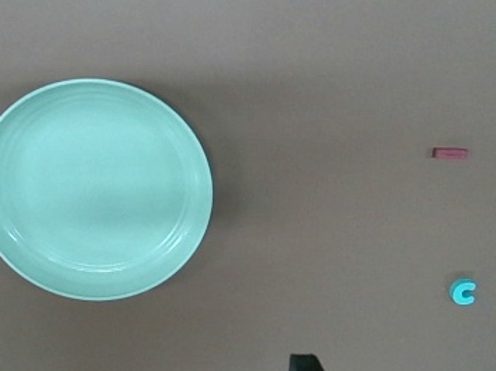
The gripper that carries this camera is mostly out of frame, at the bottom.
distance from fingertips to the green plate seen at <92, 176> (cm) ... 31.9
